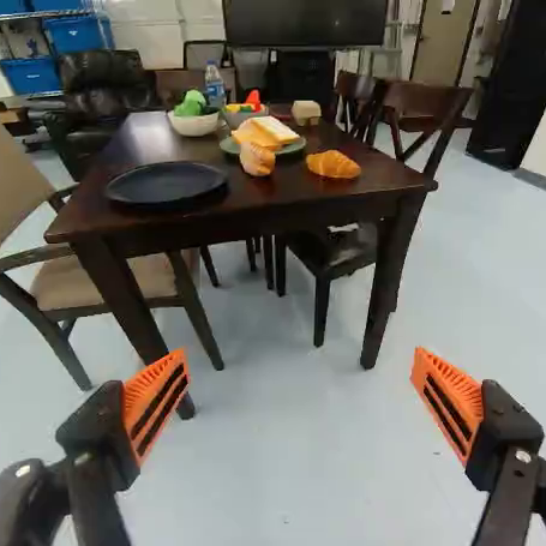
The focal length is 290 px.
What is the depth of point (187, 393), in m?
0.958
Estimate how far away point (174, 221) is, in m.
0.535
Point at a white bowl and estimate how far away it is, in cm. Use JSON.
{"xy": [186, 125], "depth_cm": 90.7}
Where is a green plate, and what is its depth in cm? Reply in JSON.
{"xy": [229, 144], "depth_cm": 83.0}
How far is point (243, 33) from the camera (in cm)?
268.2
